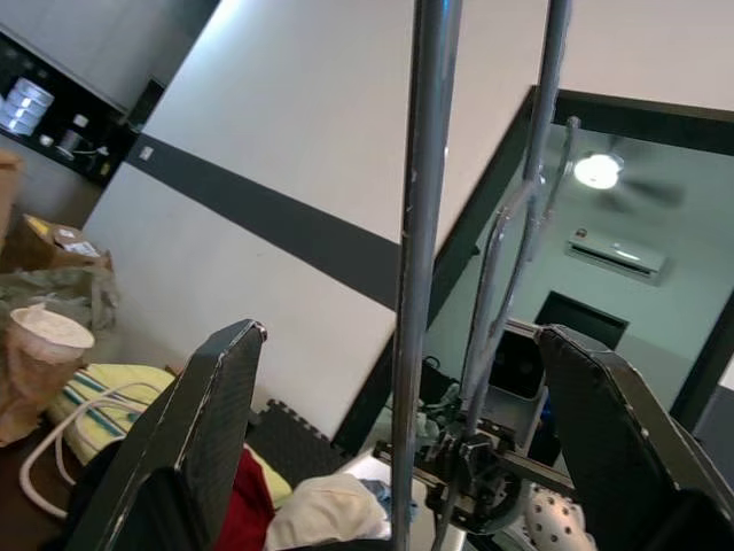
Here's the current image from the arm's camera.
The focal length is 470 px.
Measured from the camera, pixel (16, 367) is 0.55 meters away.
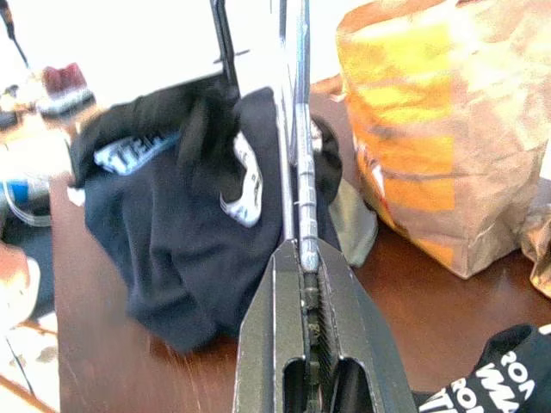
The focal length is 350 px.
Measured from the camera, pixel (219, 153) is 0.36 meters away.
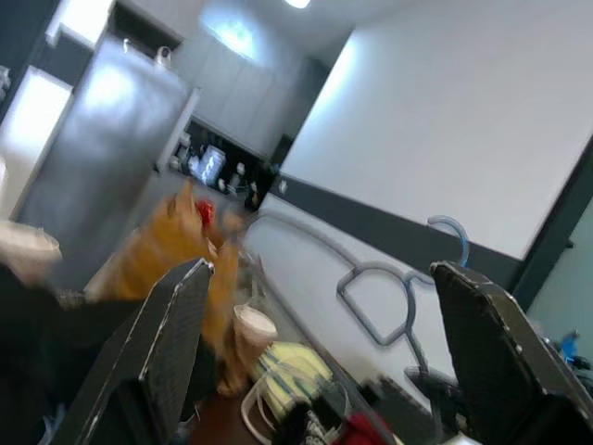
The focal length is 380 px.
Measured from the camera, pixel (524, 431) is 0.07 meters away.
